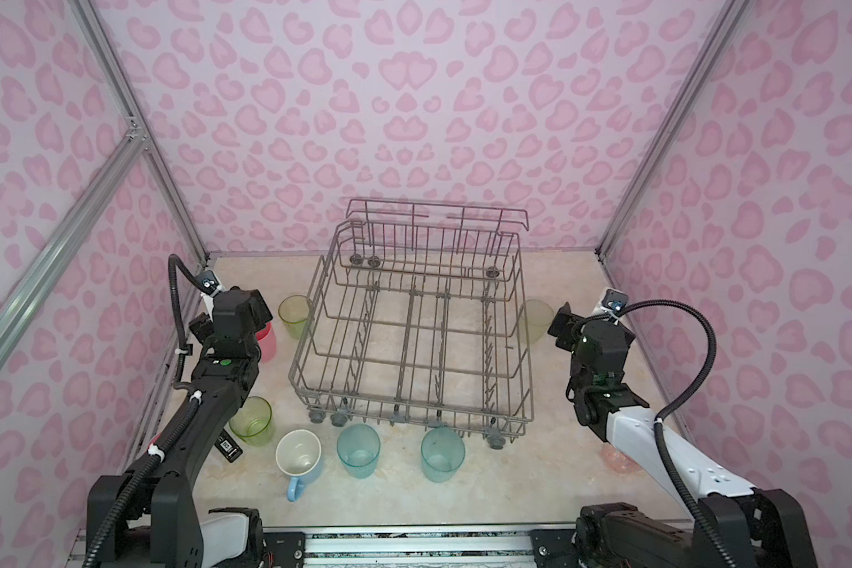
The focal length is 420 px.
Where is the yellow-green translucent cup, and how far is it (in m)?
(295, 322), 0.980 m
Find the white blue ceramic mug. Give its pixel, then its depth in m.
(295, 448), 0.781 m
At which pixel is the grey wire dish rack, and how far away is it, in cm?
(413, 311), 105.2 cm
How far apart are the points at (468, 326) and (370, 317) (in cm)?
24.7
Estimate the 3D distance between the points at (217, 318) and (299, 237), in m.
0.622
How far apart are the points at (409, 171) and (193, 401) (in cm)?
75.2
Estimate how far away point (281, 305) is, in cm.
100.2
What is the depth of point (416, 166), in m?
1.055
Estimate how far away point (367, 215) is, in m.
1.053
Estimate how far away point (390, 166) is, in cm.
105.8
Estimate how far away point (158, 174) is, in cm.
102.0
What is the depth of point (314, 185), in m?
1.093
